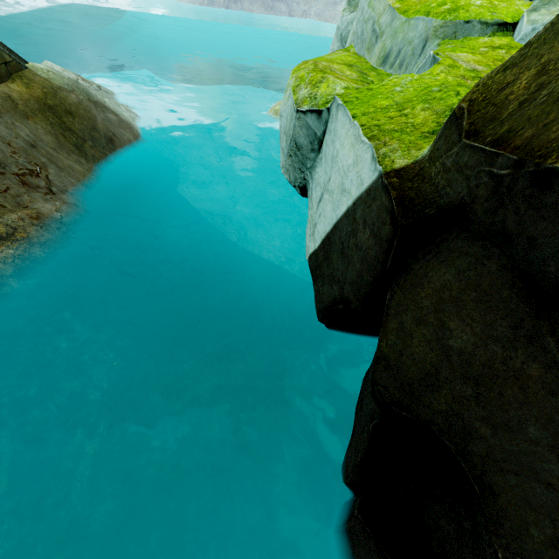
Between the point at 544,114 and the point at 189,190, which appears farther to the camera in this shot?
the point at 189,190

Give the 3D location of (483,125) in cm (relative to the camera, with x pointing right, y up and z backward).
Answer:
(107, 81, -146)

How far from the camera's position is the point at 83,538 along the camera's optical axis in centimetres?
264

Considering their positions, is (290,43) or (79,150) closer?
(79,150)

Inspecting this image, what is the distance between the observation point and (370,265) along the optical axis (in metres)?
2.15

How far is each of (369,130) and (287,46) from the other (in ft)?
121

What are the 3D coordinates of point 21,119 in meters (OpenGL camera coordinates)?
(-4.69, 2.91, -5.08)

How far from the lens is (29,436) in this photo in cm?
302

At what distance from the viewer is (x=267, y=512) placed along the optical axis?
2.94 meters

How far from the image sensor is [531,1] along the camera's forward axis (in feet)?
11.8

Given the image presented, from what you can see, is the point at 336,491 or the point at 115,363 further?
the point at 115,363

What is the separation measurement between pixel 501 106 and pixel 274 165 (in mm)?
7460

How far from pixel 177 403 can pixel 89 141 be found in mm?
5897

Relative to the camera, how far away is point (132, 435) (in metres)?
3.27

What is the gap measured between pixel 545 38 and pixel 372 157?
1.00 metres

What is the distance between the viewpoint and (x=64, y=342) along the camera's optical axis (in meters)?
3.75

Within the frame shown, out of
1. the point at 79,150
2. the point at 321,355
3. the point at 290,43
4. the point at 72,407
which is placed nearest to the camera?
the point at 72,407

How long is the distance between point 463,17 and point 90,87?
8.62 meters

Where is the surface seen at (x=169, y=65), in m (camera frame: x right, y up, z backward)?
(-11.47, 22.44, -29.25)

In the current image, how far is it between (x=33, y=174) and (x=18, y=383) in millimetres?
3691

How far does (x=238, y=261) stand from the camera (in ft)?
17.8

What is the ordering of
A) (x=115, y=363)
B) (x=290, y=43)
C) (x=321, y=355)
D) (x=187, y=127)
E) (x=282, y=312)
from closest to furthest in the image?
(x=115, y=363), (x=321, y=355), (x=282, y=312), (x=187, y=127), (x=290, y=43)

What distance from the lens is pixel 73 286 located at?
429 centimetres
